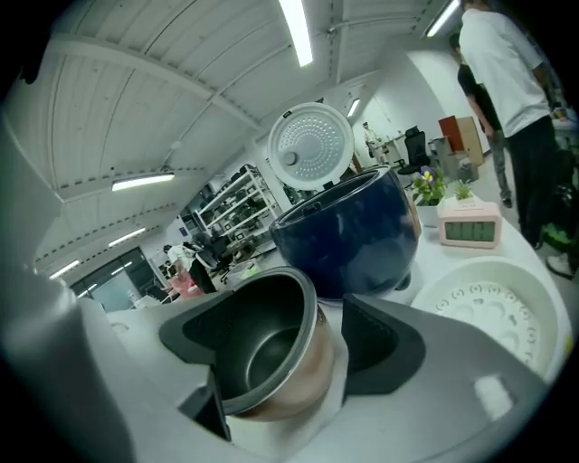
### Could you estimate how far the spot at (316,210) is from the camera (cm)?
Roughly 16.9 centimetres.

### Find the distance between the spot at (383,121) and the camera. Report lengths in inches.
About 110.3 inches.

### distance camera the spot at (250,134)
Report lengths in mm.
Its depth is about 2854 millimetres.

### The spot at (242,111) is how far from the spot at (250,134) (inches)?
31.1 inches

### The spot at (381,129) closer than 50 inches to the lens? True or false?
false

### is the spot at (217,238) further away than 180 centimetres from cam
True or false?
true

